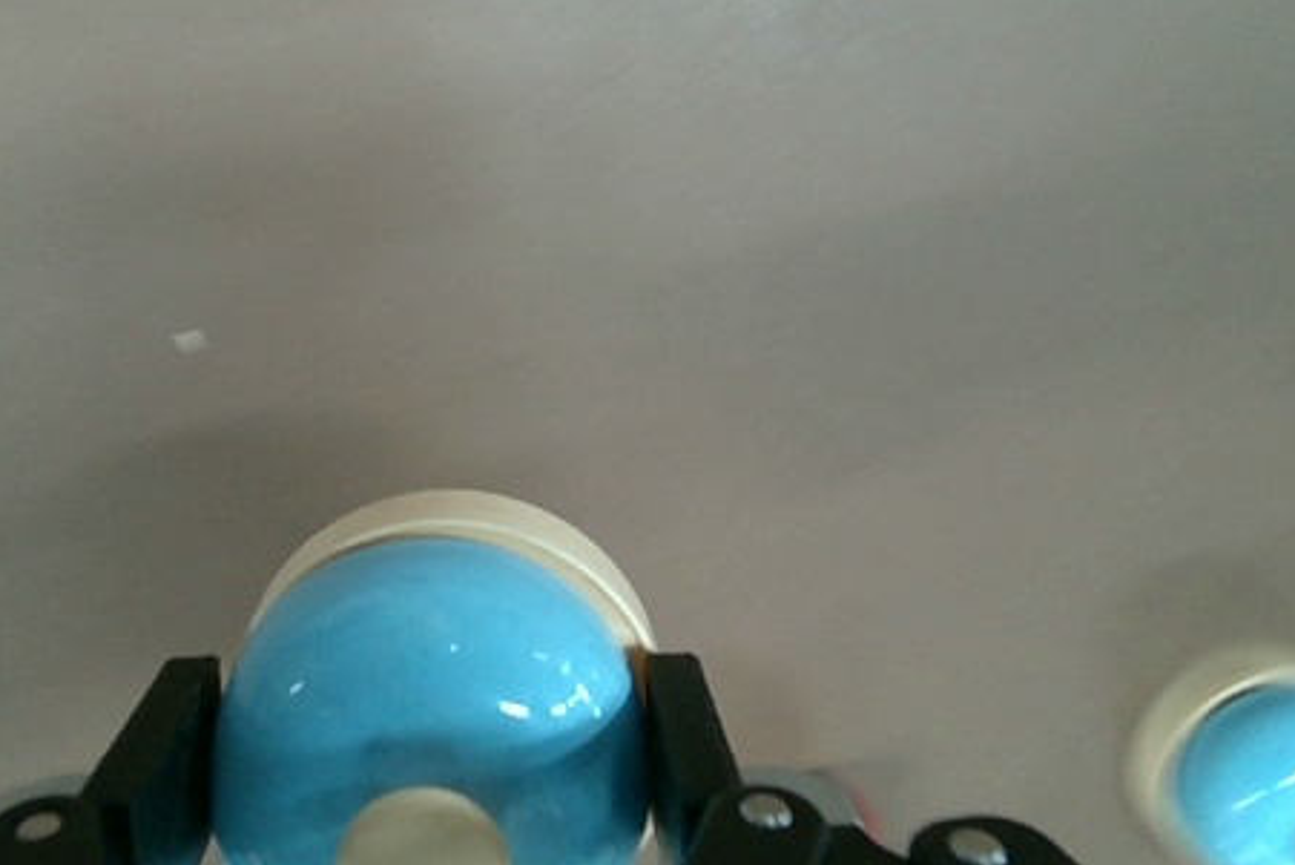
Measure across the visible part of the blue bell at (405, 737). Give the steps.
Physical size: about 5.3 cm
Endpoints: (216, 737), (647, 737)
Size in the image = 647 - 216 = 431 px
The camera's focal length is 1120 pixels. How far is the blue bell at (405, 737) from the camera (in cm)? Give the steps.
Depth = focal length * physical size / size in the image = 1120 * 5.3 / 431 = 13.8 cm
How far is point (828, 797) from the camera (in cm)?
28.7
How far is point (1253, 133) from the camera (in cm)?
28.2
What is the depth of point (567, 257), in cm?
27.9
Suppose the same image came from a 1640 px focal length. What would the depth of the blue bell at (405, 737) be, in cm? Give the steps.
Depth = focal length * physical size / size in the image = 1640 * 5.3 / 431 = 20.2 cm
